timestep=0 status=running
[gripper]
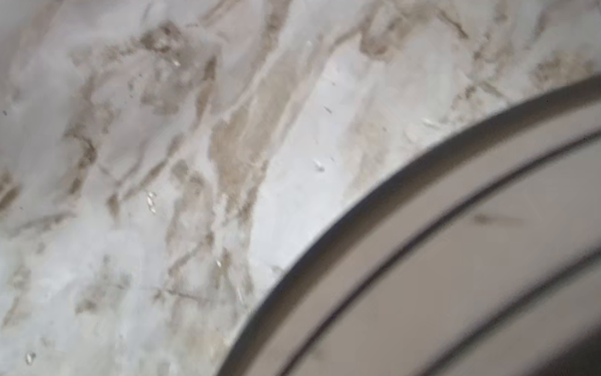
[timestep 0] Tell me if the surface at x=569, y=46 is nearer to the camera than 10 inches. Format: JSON {"estimate": true}
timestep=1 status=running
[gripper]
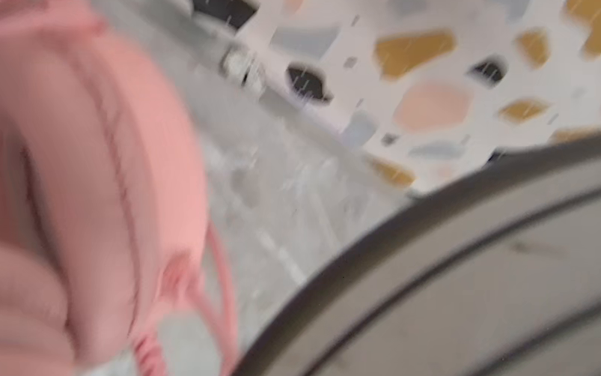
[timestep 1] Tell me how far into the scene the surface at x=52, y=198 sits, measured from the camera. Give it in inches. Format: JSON {"estimate_in": 4.9}
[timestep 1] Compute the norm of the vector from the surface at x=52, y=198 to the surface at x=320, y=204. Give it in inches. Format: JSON {"estimate_in": 9.8}
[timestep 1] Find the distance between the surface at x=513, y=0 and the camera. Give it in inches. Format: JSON {"estimate_in": 11.5}
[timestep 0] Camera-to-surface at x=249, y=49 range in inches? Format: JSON {"estimate_in": 5.6}
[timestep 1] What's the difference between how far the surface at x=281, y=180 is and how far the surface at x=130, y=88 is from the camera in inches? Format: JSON {"estimate_in": 7.7}
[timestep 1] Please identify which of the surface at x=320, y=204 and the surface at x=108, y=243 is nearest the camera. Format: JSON {"estimate": "surface at x=108, y=243"}
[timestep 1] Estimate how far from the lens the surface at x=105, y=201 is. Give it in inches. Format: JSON {"estimate_in": 5.0}
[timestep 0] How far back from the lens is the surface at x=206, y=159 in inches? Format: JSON {"estimate_in": 5.8}
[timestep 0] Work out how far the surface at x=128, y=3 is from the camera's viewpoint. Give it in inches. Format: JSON {"estimate_in": 5.2}
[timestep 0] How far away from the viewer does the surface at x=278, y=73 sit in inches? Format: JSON {"estimate_in": 5.7}
